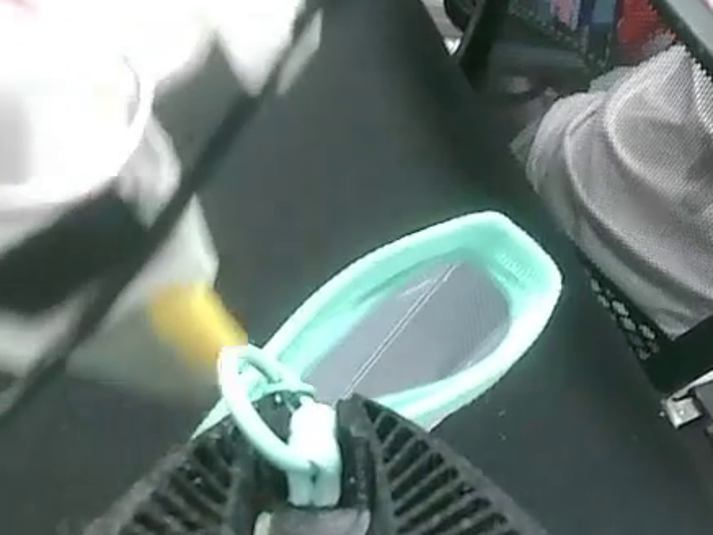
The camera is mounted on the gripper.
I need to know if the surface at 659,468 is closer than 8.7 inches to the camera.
nope
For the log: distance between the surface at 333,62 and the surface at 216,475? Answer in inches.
20.0 inches
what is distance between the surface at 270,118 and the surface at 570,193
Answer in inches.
14.4 inches
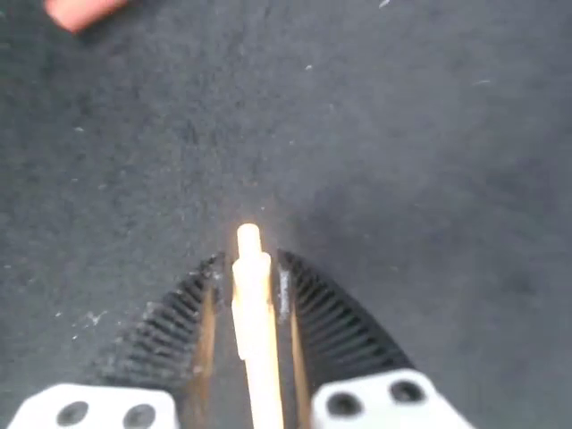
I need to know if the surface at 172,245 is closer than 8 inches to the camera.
yep
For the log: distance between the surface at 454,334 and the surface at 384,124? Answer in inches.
4.1 inches
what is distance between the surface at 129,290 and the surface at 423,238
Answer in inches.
4.8 inches
